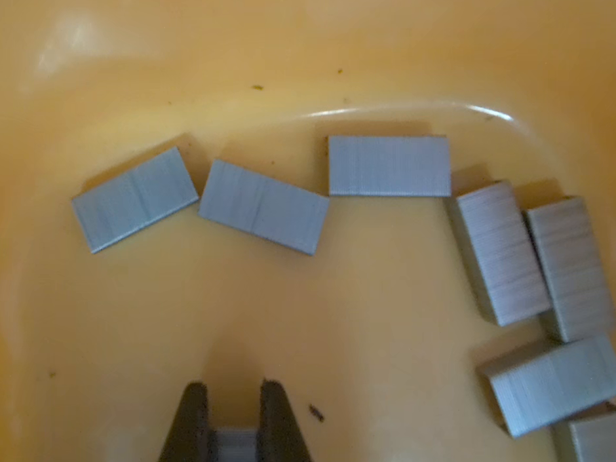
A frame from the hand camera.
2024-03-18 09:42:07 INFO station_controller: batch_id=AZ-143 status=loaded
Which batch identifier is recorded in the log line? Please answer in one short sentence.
The recorded batch identifier is AZ-143.
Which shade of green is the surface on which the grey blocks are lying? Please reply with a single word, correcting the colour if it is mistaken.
Yellow-orange
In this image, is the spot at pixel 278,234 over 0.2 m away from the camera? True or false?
false
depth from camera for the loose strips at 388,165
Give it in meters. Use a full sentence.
The camera sees the loose strips at 388,165 at a depth of 0.099 m.
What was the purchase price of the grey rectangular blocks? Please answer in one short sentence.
The price of the blocks cannot be determined from the photograph.
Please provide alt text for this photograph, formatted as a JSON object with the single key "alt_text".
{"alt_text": "Several grey rectangular blocks scattered inside a yellow-orange container, with two dark gripper fingers at the bottom edge."}
